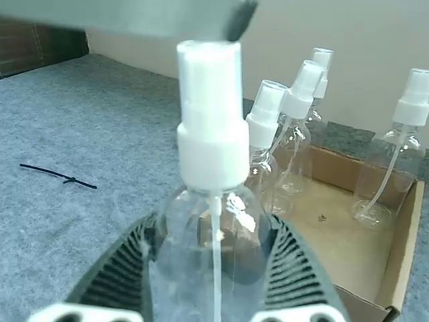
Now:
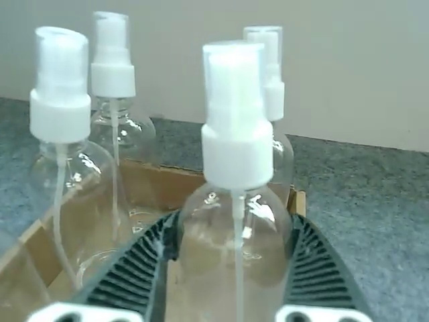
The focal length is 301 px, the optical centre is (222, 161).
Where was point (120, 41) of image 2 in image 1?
[325, 65]
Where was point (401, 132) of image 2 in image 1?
out of view
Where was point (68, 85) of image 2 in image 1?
[308, 89]
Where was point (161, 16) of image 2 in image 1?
[323, 38]
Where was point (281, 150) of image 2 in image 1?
[416, 145]
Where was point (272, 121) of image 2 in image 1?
[416, 125]
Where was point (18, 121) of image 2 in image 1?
hidden
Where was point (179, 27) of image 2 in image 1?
[335, 47]
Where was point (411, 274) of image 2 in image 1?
out of view
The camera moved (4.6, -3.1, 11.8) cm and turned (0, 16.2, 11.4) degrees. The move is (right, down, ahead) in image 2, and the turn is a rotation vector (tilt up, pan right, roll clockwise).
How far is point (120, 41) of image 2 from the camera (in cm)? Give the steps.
In image 1: (325, 65)
Lens distortion: small
Corrected for the turn = (325, 65) rotated by (0, -16.2, -11.4) degrees = (217, 60)
Shift in x = 217 - 120 = 97 px
Pixels from centre = 217 - 222 = -5 px
Depth = (focal length * move right - pixels from centre * move ahead) / shift = (301 * 4.6 - (-5) * 11.8) / 97 = (1384.6 - (-59)) / 97 = 1443.6 / 97 = 14.9 cm
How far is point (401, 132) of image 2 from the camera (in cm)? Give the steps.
In image 1: out of view, so can't triangulate
Estimated depth ≈ 32.7 cm
